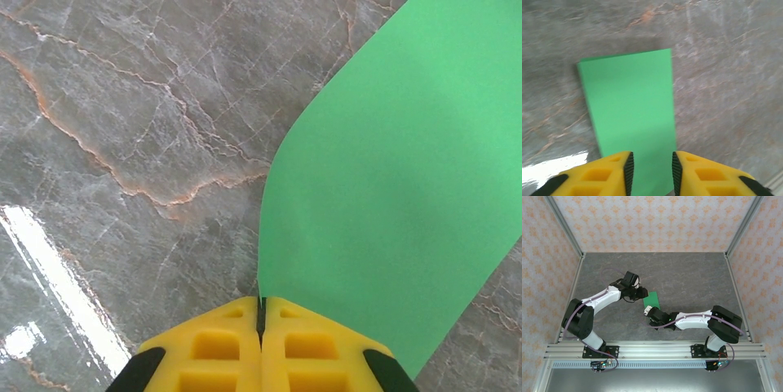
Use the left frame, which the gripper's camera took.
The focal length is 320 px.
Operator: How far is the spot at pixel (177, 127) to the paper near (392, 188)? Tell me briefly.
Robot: 3.4 inches or so.
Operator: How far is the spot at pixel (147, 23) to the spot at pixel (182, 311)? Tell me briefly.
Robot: 4.4 inches or so.
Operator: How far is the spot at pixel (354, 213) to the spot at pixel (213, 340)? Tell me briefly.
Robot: 2.7 inches or so.
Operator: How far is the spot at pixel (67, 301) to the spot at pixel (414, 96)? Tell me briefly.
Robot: 5.9 inches or so.
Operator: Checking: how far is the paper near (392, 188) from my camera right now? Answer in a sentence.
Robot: The depth is 4.8 inches.
